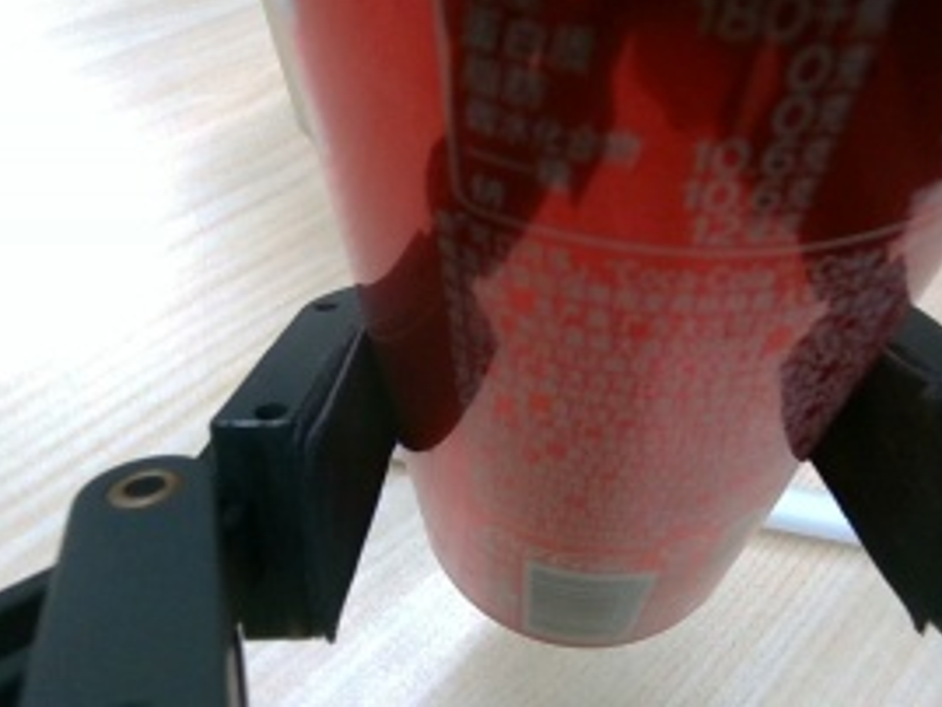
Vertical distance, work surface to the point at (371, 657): 0 millimeters
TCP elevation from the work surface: 102 millimeters
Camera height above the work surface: 193 millimeters
